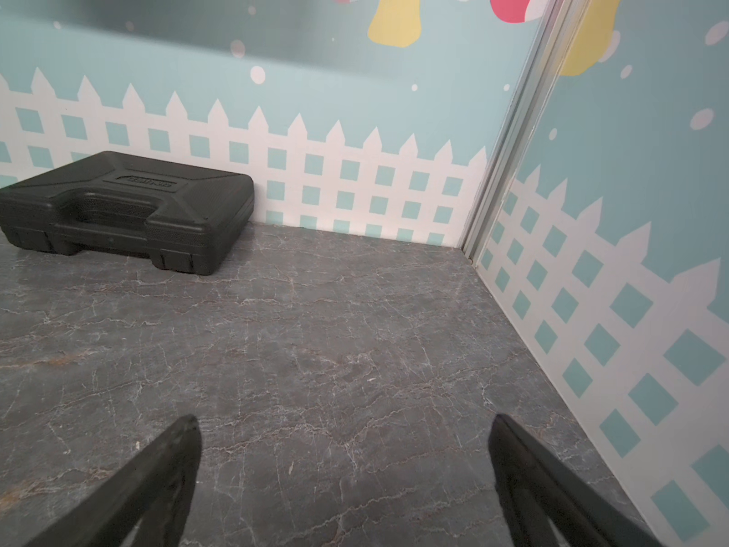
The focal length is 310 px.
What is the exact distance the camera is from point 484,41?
1.426ft

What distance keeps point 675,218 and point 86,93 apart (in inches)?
27.74

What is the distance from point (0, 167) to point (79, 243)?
0.300 m

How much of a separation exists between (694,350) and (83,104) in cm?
74.5

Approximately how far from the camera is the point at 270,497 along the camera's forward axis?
0.656 feet

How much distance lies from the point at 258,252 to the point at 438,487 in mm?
337

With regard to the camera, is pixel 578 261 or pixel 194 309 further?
pixel 578 261

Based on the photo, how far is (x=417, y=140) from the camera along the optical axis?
1.610ft

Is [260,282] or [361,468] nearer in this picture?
[361,468]

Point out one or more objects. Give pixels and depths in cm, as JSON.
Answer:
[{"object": "black case", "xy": [124, 213], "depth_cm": 34.5}]

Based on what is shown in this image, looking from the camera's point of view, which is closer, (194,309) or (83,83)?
(194,309)

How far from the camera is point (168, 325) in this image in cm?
29.3

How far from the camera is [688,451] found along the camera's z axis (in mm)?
266

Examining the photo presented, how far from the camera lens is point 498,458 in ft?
0.315

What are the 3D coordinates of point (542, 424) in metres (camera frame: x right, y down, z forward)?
(0.162, 0.129, 0.295)

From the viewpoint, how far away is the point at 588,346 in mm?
358

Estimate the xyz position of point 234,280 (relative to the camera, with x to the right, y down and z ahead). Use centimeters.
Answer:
(-16.2, 0.7, 37.0)

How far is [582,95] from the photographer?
0.387 m
